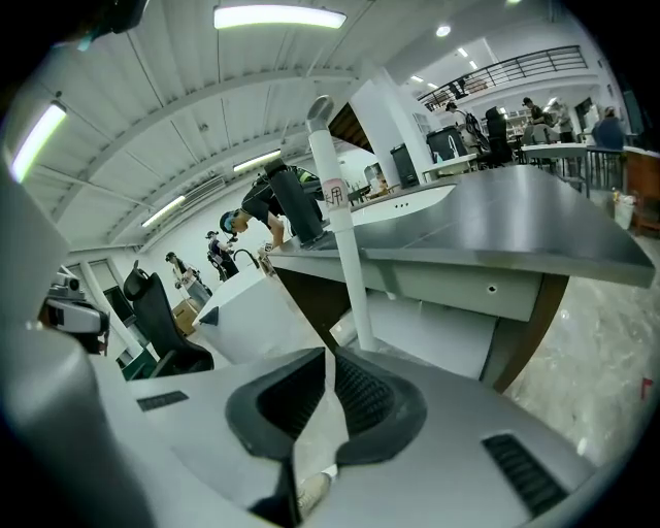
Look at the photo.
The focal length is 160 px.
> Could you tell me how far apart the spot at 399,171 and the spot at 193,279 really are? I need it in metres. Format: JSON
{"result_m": 4.02}
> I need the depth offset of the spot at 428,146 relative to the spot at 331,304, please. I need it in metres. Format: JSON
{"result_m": 0.93}
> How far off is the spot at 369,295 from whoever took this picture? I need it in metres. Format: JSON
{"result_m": 0.96}
